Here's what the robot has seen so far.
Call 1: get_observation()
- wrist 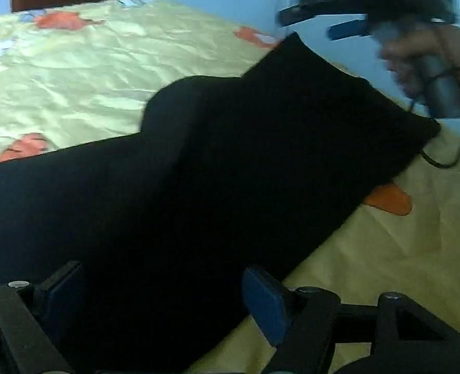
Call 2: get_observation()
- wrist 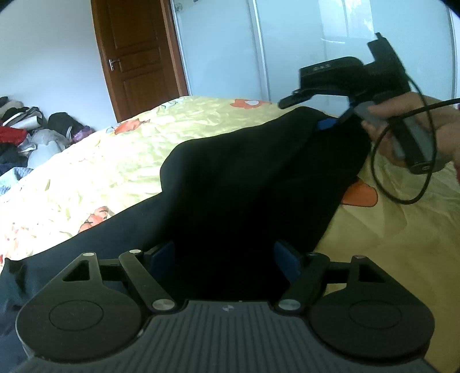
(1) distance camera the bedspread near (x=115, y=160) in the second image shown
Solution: Approx. 33.7cm
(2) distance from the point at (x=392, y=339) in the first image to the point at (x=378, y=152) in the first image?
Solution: Approx. 27.5cm
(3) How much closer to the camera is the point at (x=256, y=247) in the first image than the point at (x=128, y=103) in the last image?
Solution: 182.2cm
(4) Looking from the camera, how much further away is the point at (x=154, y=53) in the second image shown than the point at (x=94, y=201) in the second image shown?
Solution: Approx. 173.7cm
